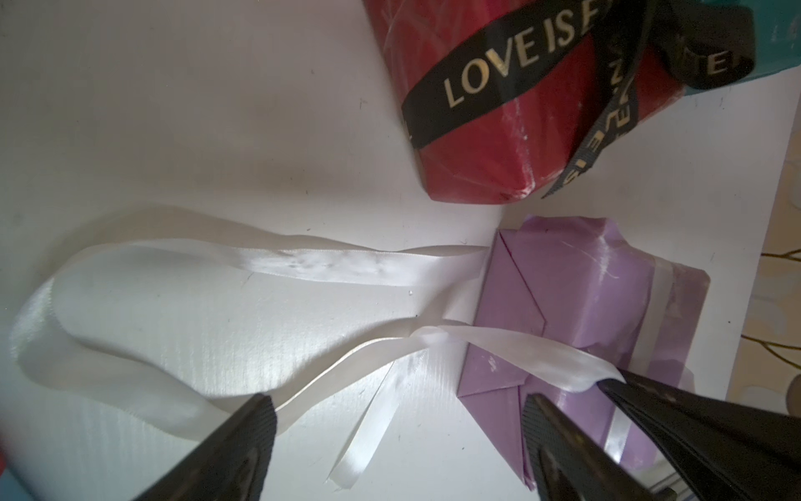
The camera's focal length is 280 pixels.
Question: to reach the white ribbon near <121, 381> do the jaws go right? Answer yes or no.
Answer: no

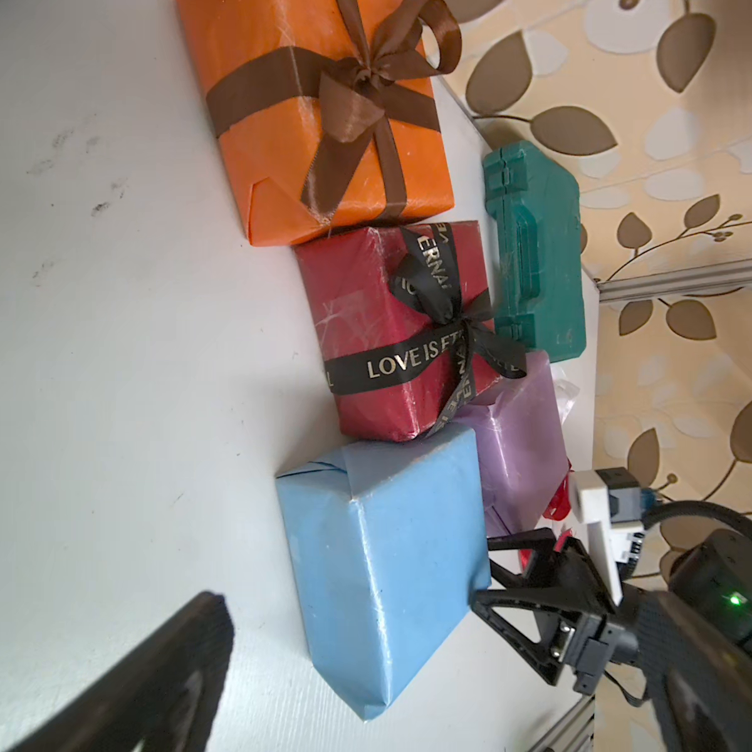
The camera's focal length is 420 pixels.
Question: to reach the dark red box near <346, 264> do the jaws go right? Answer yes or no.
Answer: no

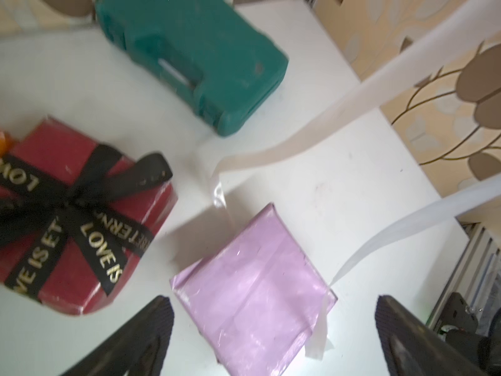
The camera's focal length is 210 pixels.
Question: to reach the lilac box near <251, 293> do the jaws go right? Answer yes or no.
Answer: no

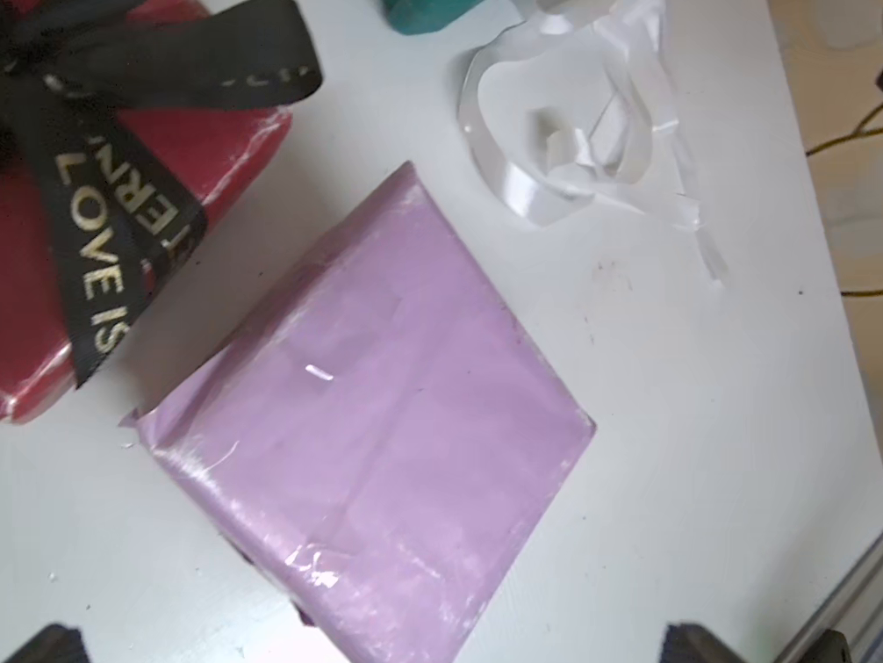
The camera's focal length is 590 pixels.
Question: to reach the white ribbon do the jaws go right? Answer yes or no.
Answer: yes

